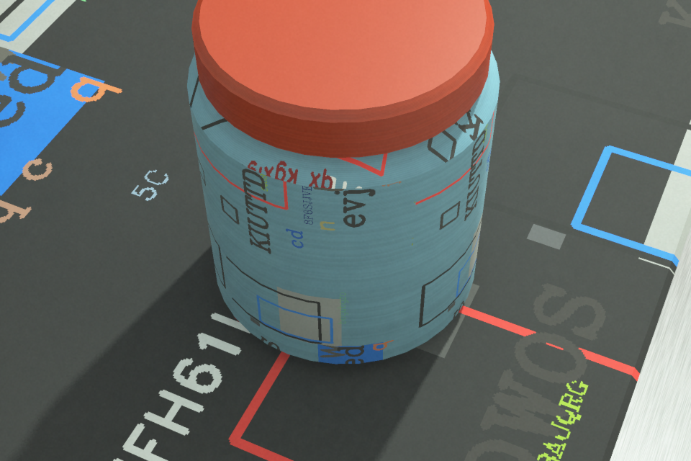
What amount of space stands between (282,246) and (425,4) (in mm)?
69

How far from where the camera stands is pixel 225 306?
0.327 meters

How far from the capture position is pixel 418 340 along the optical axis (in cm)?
30.8

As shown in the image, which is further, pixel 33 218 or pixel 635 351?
pixel 33 218

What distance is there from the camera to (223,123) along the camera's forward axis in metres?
0.261

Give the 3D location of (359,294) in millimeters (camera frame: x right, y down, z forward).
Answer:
(4, 17, 283)

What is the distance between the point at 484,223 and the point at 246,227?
0.101 meters

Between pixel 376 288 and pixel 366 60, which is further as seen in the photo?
pixel 376 288

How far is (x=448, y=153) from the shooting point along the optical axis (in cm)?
25.7

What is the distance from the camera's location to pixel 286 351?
30.9cm

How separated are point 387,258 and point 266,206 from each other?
1.33 inches

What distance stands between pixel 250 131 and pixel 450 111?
4.6cm

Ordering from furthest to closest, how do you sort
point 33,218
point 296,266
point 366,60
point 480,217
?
point 33,218, point 480,217, point 296,266, point 366,60

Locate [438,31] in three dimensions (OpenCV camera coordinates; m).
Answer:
(0.022, -0.047, 0.257)

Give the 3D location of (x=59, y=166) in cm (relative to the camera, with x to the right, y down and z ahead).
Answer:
(-9.6, -2.1, 36.6)

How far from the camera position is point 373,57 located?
0.823 ft

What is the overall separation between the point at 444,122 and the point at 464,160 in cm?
1.5

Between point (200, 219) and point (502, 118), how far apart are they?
0.365 feet

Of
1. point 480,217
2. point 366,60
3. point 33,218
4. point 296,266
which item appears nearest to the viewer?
point 366,60

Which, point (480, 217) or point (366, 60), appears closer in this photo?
point (366, 60)

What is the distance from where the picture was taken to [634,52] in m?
0.402

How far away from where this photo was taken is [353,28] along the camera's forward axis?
258 mm

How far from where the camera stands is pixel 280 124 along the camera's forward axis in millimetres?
244
